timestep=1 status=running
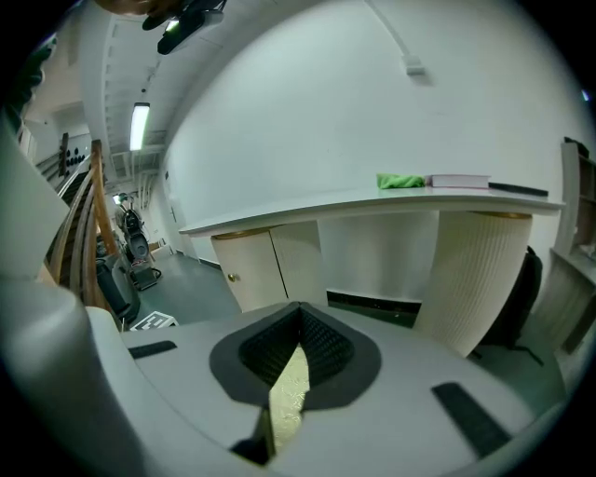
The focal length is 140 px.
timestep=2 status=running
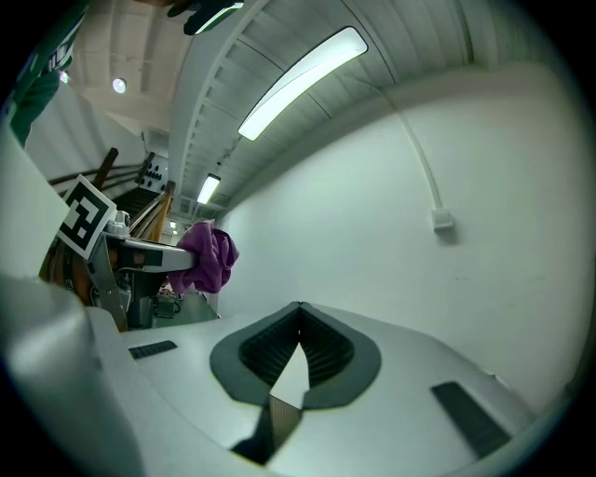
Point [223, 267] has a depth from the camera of 211 mm.
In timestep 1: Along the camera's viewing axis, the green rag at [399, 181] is 301 mm out.
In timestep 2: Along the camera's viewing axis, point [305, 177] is 1219 mm out.
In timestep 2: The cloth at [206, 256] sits 188 mm from the camera.
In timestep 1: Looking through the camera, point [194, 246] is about 2150 mm away.
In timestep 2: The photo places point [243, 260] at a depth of 1743 mm.
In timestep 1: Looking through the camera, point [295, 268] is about 408 mm away.
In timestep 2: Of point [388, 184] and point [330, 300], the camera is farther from point [330, 300].
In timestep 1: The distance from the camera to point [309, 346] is 87 mm.
